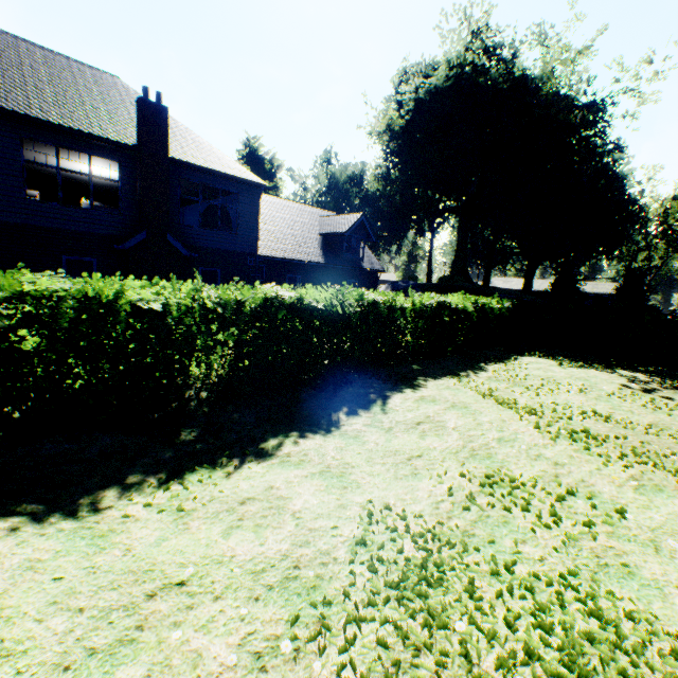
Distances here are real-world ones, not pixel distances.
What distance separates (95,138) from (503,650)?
1689 centimetres

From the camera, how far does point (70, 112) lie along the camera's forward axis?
1239cm

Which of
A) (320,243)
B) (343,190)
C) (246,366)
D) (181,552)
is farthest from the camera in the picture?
(343,190)

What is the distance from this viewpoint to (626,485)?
17.5 feet

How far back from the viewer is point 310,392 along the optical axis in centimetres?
800

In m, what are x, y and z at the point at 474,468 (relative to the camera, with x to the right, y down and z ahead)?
(2.23, 2.15, 5.61)

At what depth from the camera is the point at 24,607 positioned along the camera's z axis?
2.74 metres

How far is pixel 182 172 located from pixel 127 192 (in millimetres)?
2481

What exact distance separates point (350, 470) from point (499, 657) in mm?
2910

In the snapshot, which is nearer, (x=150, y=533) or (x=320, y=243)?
(x=150, y=533)

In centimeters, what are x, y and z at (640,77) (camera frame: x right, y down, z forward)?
(2406, -2085, 2706)

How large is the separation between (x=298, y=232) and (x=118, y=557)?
2044 cm

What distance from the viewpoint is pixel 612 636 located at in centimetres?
291

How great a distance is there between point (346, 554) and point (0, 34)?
72.8 feet

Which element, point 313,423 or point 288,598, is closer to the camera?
point 288,598

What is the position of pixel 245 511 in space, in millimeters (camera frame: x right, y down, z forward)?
(-1153, 2117, 4168)

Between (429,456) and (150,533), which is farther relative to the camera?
(429,456)

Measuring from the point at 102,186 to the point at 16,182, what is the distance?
32.3ft

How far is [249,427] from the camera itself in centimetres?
647

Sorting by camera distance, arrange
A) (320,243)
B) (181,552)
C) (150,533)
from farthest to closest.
(320,243)
(150,533)
(181,552)

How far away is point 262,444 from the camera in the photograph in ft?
19.2

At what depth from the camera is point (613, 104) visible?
2792 centimetres

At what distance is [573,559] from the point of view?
3738 mm
